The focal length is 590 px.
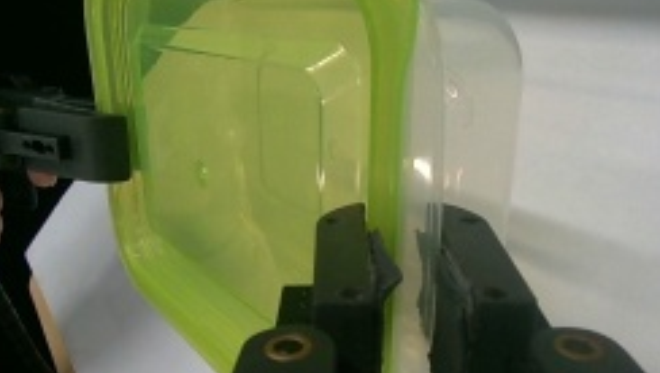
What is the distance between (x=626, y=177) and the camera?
0.168m

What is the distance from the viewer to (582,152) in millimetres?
181

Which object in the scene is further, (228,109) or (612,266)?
(228,109)

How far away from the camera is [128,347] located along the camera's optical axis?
0.311 m

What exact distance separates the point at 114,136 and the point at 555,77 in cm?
15.8

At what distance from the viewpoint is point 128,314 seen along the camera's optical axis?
32.7 cm

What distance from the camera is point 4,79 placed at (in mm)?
256

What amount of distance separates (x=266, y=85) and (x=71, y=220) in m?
0.337

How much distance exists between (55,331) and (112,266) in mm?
64

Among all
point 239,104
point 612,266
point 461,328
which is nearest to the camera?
point 461,328

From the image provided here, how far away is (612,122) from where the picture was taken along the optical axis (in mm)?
179

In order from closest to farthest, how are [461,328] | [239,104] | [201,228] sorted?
[461,328], [239,104], [201,228]

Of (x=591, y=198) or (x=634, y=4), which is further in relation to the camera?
(x=634, y=4)

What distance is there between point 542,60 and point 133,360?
0.789ft

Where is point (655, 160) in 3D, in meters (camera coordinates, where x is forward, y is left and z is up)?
(0.164, -0.092, 0.007)

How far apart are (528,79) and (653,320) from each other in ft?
0.324

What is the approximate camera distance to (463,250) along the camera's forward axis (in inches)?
3.40

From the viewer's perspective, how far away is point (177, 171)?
0.206 m

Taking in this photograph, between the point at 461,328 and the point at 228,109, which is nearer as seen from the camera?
the point at 461,328

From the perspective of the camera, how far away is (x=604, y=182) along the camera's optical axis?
0.172 m

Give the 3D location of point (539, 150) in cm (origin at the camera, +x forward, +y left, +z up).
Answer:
(19.3, -6.9, 1.2)

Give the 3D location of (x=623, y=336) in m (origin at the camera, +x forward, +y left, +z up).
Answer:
(0.147, -0.076, -0.039)

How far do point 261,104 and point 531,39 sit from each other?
11.0cm
